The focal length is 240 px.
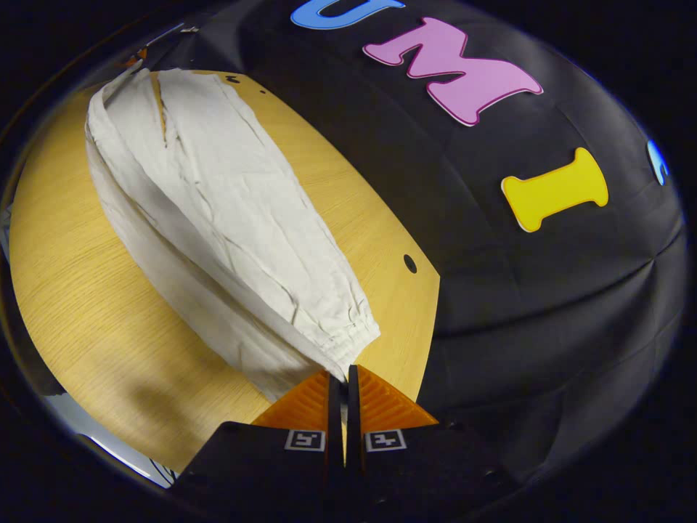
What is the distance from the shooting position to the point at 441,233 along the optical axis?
64.4 centimetres

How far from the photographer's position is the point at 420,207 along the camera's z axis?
622 millimetres

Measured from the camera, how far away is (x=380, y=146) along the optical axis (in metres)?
0.543

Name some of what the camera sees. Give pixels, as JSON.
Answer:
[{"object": "trousers", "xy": [233, 211]}, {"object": "gathered elastic waist", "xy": [345, 335]}]

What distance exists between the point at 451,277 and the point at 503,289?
191mm

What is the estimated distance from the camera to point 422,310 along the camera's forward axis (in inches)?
21.30

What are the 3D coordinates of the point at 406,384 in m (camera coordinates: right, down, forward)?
(0.107, 0.249, 0.355)

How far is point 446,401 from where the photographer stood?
0.566 metres

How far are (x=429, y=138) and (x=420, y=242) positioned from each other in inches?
14.19

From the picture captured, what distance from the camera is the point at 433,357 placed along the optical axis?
683 mm

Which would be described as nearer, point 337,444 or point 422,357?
point 337,444

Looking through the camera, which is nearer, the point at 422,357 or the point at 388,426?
the point at 388,426

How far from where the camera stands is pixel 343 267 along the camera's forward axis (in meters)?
0.358

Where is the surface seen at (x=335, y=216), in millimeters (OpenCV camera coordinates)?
(-26, -99, 447)

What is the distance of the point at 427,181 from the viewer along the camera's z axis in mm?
558

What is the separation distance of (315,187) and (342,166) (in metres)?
0.194

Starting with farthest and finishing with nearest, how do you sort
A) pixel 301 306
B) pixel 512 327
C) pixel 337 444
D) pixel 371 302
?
pixel 512 327
pixel 371 302
pixel 301 306
pixel 337 444

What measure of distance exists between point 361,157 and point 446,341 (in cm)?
69.6
